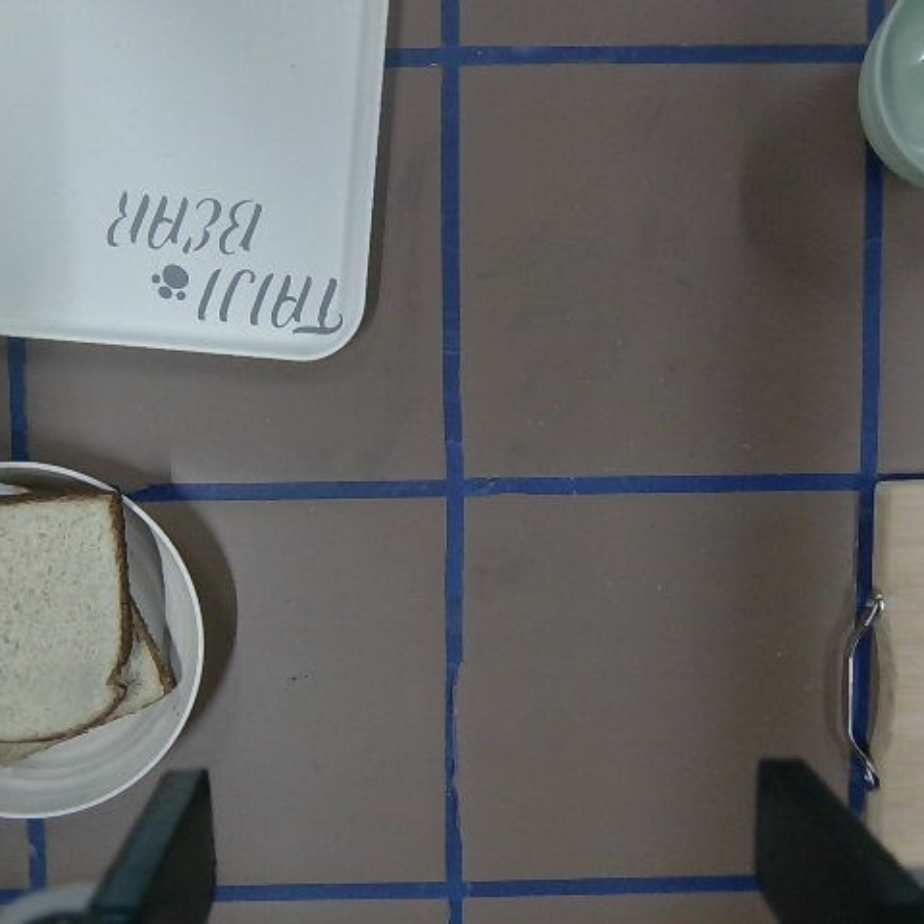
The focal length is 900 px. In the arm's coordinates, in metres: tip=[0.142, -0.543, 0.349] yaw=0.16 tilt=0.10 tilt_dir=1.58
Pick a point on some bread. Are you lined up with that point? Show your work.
Bread: pixel (20, 586)
Going straight down, the gripper lands at: (427, 554)
Gap right in the picture ≈ -0.215 m
Gap up in the picture ≈ -0.006 m
Picture right, in the arm's axes = (cos(yaw), sin(yaw)) = (cos(0.16), sin(0.16)) = (0.987, 0.159)
Picture up, in the arm's axes = (-sin(yaw), cos(yaw)) = (-0.159, 0.987)
Move = gap right × picture right + gap up × picture up = -0.215 × (0.987, 0.159) + (-0.006) × (-0.159, 0.987) = (-0.211, -0.040) m
New position = tip + move = (0.142, -0.543) + (-0.211, -0.040) = (-0.069, -0.583) m
Distance to move = √((-0.211)² + (-0.040)²) = 0.215 m
Lined up (within 0.02 m)? 0.215 ≥ 0.02, so no
